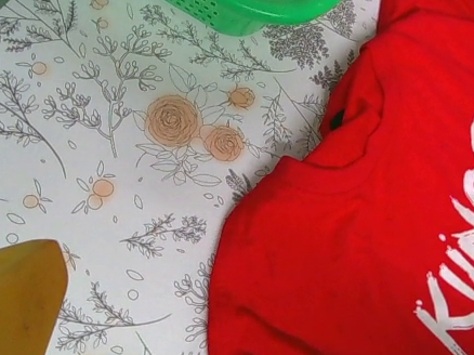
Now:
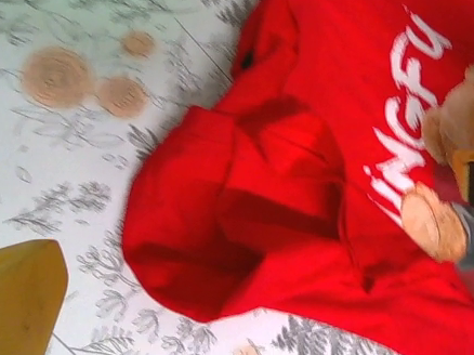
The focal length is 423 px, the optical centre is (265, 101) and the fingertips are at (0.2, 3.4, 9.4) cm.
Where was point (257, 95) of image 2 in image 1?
[342, 153]
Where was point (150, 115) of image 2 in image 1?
[246, 161]
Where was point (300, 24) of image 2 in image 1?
[385, 91]
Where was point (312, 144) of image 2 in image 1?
[391, 205]
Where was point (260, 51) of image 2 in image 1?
[347, 113]
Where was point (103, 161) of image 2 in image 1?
[203, 198]
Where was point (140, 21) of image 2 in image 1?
[244, 77]
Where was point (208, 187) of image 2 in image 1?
[294, 233]
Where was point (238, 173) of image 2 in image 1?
[322, 223]
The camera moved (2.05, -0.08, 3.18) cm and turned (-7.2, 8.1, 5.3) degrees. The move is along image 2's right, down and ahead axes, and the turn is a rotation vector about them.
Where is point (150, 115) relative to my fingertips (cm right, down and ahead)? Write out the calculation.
Match in image 1: (246, 161)
Lens distortion: small
With the camera's turn undone = (246, 161) rotated by (7.2, -8.1, -5.3) degrees = (189, 112)
Shift in x = 189 − 150 = 39 px
Pixels from centre = 189 − 265 = -76 px
Depth = (focal length × move right − pixels from centre × move ahead) / shift = (423 × 2.05 − (-76) × 3.18) / 39 = (867.15 − (-241.68)) / 39 = 1108.83 / 39 = 28.4 cm
Right of the camera = (x − centre x) × depth / focal length = (150 − 265) × 28.4 / 423 = -7.7 cm
Down from the camera = (y − centre y) × depth / focal length = (115 − 101) × 28.4 / 423 = 0.9 cm
Offset = (right, down, depth) − fingertips = (-7.7, 0.9, 28.4) − (0.2, 3.4, 9.4) = (-7.9, -2.5, 19.0) cm
Between the fingers? no
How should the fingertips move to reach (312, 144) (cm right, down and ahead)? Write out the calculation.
Match in image 1: (391, 205)
Lens distortion: small, but the shift is too small to rely on once the turn is undone
Estimated depth ≈ 30.1 cm
Right of the camera = (x − centre x) × depth / focal length = (312 − 265) × 30.1 / 423 = 3.3 cm
Down from the camera = (y − centre y) × depth / focal length = (144 − 101) × 30.1 / 423 = 3.1 cm
Offset = (right, down, depth) − fingertips = (3.3, 3.1, 30.1) − (0.2, 3.4, 9.4) = (3.1, -0.3, 20.7) cm
Between the fingers? no
